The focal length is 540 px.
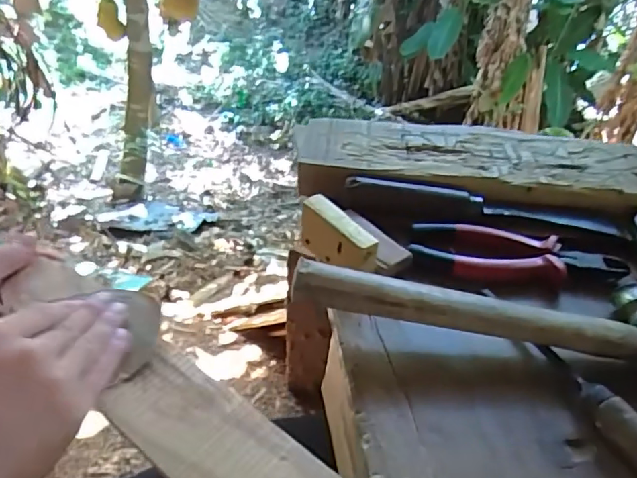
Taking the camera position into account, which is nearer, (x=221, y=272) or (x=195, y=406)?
(x=195, y=406)

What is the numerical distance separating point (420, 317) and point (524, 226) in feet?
0.58

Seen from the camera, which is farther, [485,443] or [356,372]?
[356,372]

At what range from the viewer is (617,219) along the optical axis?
1.652 feet

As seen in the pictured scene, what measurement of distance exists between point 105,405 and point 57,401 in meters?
0.05

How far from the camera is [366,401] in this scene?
0.35m

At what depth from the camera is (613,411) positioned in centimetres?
33.0

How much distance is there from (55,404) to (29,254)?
7.37 inches

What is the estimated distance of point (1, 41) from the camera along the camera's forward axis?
2228mm

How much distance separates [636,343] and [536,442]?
0.345 ft

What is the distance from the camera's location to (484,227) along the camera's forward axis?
48.8cm

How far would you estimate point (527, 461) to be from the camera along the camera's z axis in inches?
12.92

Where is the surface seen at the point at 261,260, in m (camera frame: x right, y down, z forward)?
(-0.292, 0.112, 2.769)

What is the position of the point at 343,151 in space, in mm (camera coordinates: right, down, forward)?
(25, -88, 538)

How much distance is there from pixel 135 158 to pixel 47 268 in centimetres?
216.2

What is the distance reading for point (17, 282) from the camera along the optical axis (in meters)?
0.43

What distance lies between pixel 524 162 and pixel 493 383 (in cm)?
26.1

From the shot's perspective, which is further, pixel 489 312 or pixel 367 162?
pixel 367 162

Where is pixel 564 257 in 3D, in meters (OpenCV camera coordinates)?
(0.213, 0.016, 0.457)

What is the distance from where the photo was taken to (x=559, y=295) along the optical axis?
17.40 inches

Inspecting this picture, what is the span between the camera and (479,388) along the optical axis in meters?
0.37

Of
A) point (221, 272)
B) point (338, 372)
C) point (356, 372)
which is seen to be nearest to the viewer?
point (356, 372)

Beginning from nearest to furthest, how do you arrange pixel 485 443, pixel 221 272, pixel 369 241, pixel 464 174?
pixel 485 443, pixel 369 241, pixel 464 174, pixel 221 272
